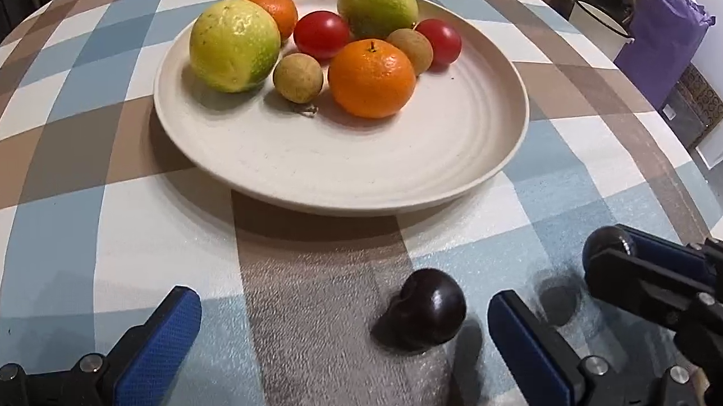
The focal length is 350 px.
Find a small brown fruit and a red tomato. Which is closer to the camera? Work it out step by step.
Small brown fruit: pixel (297, 77), depth ~ 15.5 cm
Red tomato: pixel (321, 35), depth ~ 18.0 cm
Depths: 15.5 < 18.0
Closer to the camera: small brown fruit
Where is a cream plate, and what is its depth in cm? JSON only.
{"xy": [353, 164], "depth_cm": 15.3}
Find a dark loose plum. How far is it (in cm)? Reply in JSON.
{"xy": [424, 315], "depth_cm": 10.1}
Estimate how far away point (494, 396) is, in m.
0.10
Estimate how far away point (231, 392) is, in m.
0.10
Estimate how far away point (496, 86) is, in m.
0.18
